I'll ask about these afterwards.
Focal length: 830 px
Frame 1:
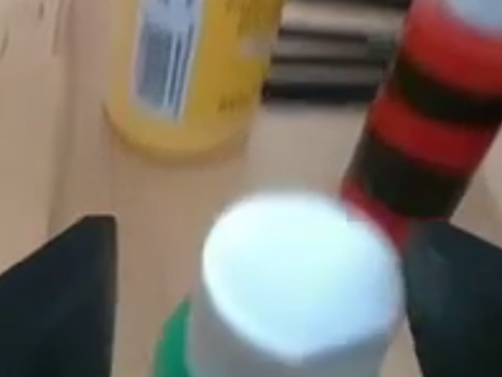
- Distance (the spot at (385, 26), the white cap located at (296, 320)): 0.24 metres
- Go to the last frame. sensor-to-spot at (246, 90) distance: 0.24 metres
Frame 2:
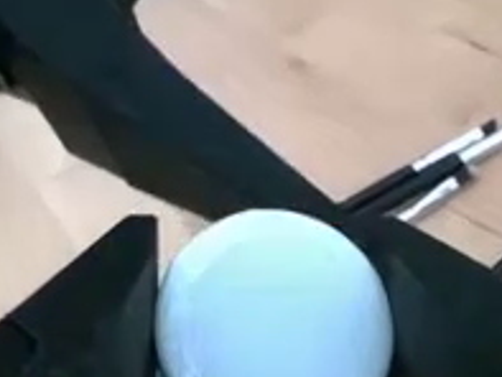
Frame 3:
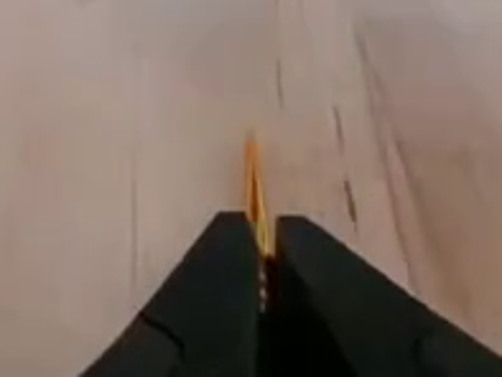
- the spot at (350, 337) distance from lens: 0.07 metres
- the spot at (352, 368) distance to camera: 0.07 metres
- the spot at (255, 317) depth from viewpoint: 0.08 metres
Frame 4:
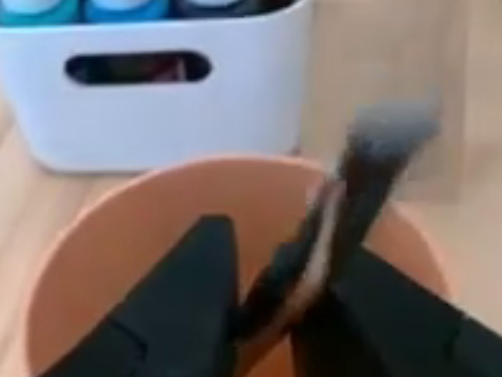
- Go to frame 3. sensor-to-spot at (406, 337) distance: 0.07 metres
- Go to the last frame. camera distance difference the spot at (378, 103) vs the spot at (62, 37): 0.09 metres
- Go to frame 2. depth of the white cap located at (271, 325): 0.09 metres
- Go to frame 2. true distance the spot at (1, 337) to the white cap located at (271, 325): 0.03 metres
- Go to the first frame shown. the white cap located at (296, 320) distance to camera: 0.10 metres
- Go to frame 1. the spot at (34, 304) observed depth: 0.08 metres
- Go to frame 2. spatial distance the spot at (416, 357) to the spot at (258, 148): 0.05 metres
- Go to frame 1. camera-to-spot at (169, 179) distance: 0.25 metres
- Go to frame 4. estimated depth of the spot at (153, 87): 0.32 metres
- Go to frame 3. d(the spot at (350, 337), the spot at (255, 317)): 0.01 metres
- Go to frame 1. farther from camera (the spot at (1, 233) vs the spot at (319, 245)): the spot at (1, 233)
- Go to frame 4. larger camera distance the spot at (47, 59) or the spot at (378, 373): the spot at (47, 59)
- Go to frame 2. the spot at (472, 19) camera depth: 0.37 metres
